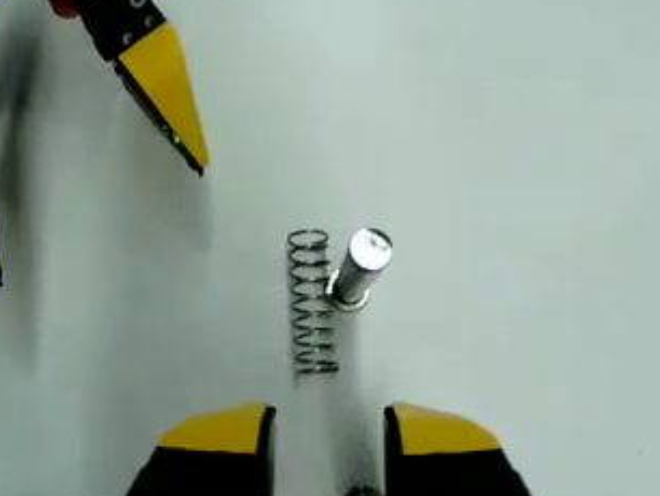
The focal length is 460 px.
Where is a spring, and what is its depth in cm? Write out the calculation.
Position in the image: (307, 244)
Edge pixels: (308, 229), (315, 373)
Size in the image = √((315 − 308)² + (373 − 229)²) = 144 px
Actual size ≈ 5.5 cm
Distance from the camera = focal length × actual size ÷ size in the image = 460 × 5.5 ÷ 144 = 17.6 cm
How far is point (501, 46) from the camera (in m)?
0.225
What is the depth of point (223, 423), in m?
0.091
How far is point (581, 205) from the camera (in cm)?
19.2
